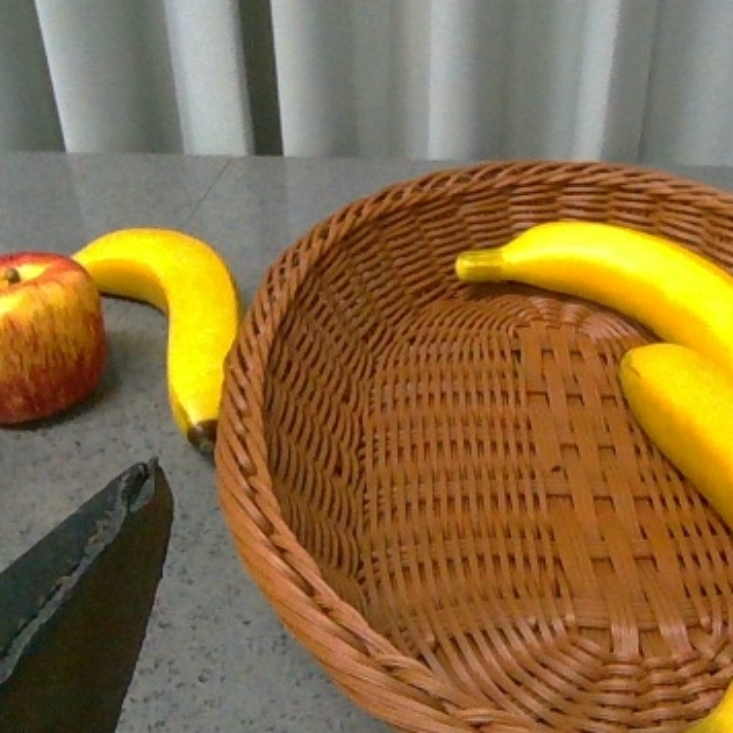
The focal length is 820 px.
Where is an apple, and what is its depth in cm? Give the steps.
Position in the image: (13, 316)
Edge pixels: (7, 253), (31, 421)
Apparent span = √((31 − 7)² + (421 − 253)²) = 170 px
Real span ≈ 7.5 cm
Distance = focal length × real span / apparent span = 820 × 7.5 / 170 = 36.2 cm
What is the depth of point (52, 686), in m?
0.073
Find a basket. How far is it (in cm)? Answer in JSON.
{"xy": [454, 509], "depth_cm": 29.7}
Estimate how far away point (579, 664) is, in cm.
24.2
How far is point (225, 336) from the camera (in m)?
0.356
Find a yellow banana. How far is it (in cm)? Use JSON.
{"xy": [649, 278], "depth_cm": 38.2}
